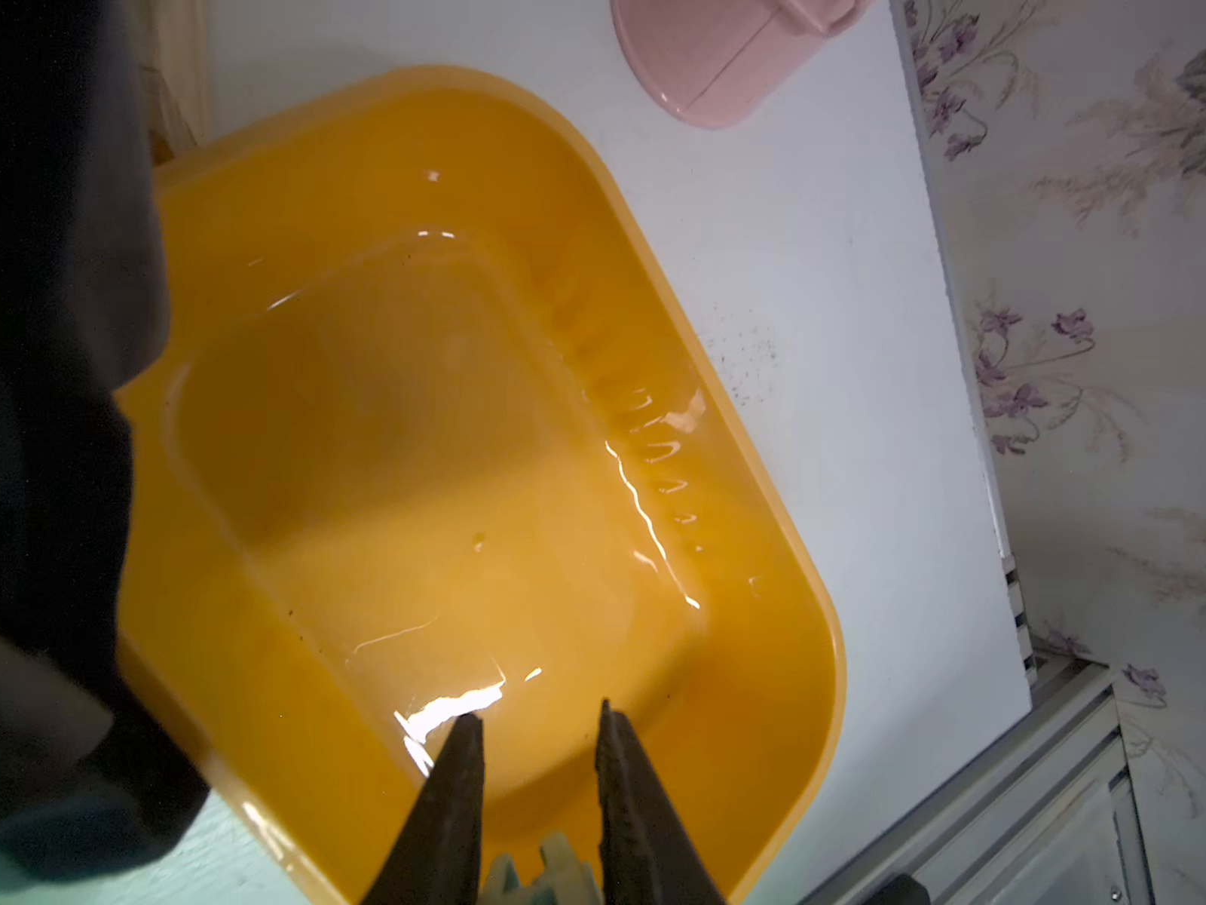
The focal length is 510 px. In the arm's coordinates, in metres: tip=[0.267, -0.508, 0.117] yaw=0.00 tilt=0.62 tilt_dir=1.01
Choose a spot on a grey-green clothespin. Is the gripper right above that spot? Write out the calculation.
Grey-green clothespin: pixel (561, 871)
Spot straight below the gripper: (452, 605)
Error right in the image ≈ -0.005 m (as if seen from straight overhead; perspective puts the point's pixel right of the landing spot)
Error up in the image ≈ -0.010 m
Image right, in the arm's axes = (cos(yaw), sin(yaw)) = (cos(0.00), sin(0.00)) = (1.000, 0.000)
Image up, in the arm's axes = (-sin(yaw), cos(yaw)) = (0.000, 1.000)
Move = error right × image right + error up × image up = -0.005 × (1.000, 0.000) + (-0.010) × (0.000, 1.000) = (-0.005, -0.010) m
Goal = tip + move = (0.267, -0.508) + (-0.005, -0.010) = (0.262, -0.518) m
Length of the move = √((-0.005)² + (-0.010)²) = 0.011 m
Lined up (within 0.02 m)? 0.011 < 0.02, so yes
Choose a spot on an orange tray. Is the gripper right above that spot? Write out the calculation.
Orange tray: pixel (755, 500)
Spot straight below the gripper: (452, 605)
Error right in the image ≈ 0.091 m
Error up in the image ≈ 0.037 m
Image right, in the arm's axes = (cos(yaw), sin(yaw)) = (cos(0.00), sin(0.00)) = (1.000, 0.000)
Image up, in the arm's axes = (-sin(yaw), cos(yaw)) = (0.000, 1.000)
Move = error right × image right + error up × image up = 0.091 × (1.000, 0.000) + 0.037 × (0.000, 1.000) = (0.091, 0.037) m
Goal = tip + move = (0.267, -0.508) + (0.091, 0.037) = (0.358, -0.471) m
Length of the move = √(0.091² + 0.037²) = 0.098 m
Lined up (within 0.02 m)? 0.098 ≥ 0.02, so no
